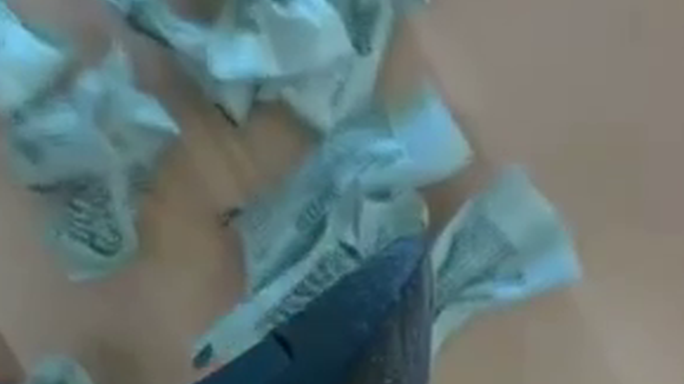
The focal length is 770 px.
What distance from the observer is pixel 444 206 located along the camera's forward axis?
167 millimetres

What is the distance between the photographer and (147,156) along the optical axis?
18.8 cm

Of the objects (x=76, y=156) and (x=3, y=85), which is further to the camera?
(x=3, y=85)

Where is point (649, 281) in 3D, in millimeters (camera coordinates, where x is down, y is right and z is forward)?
(19, 65, 155)

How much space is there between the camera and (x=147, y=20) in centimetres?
17.4

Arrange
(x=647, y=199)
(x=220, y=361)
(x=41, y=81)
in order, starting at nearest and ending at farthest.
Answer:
(x=647, y=199), (x=220, y=361), (x=41, y=81)

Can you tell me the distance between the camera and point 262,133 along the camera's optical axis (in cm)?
18.4

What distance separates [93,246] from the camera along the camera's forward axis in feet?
0.633

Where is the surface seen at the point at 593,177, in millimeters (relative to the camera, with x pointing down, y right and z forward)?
(-3, 53, 156)

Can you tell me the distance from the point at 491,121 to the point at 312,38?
42 mm

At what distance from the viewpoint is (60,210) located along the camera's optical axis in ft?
0.652

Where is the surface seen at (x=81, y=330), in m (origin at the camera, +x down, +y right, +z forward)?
(0.034, -0.063, 0.211)

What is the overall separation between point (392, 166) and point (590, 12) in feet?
0.171

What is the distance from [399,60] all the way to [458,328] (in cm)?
6.1

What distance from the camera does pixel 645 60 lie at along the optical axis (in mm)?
149

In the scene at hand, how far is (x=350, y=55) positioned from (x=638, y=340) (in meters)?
0.087

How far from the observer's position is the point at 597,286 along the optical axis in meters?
0.159

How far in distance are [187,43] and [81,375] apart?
0.093m

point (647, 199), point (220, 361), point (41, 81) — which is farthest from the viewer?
point (41, 81)

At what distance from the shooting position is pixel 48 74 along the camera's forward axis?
0.197 metres

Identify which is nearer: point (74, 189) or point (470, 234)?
point (470, 234)
